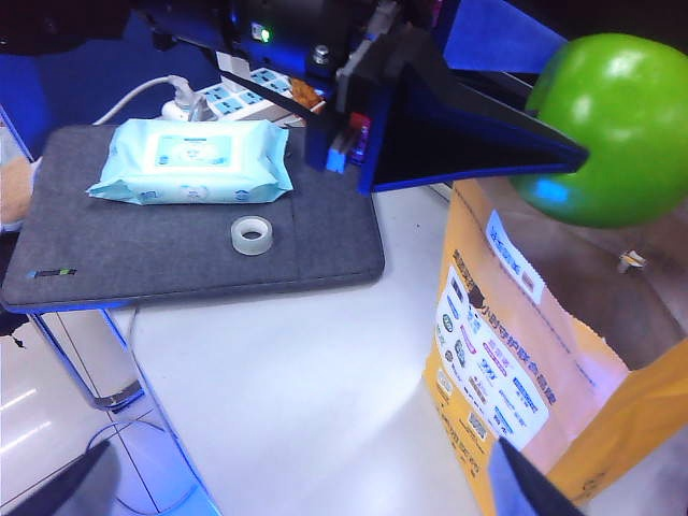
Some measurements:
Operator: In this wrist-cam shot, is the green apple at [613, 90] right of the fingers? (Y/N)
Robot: Y.
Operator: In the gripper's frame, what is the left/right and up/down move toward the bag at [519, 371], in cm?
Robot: 10.2 right and 11.9 down
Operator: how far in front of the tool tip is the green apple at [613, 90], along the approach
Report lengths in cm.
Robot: 13.1
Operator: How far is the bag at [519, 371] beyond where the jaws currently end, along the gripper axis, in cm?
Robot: 14.3
